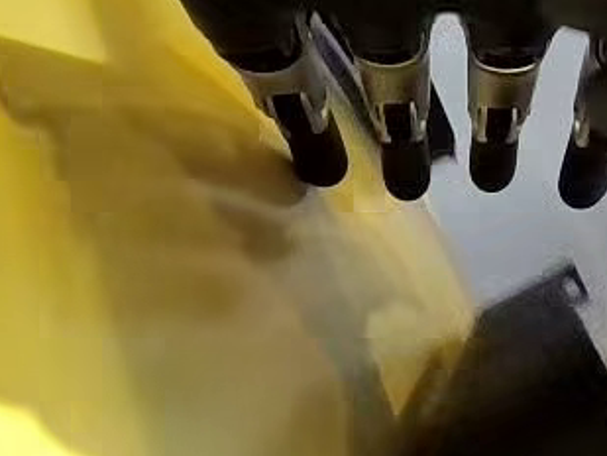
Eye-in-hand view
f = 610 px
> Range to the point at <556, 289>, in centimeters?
16.4 centimeters
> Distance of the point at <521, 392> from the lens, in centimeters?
13.4 centimeters
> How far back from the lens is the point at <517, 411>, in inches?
5.1 inches
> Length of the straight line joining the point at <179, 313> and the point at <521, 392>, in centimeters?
7.8 centimeters
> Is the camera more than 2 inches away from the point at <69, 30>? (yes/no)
Yes
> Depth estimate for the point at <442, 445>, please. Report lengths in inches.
5.4 inches
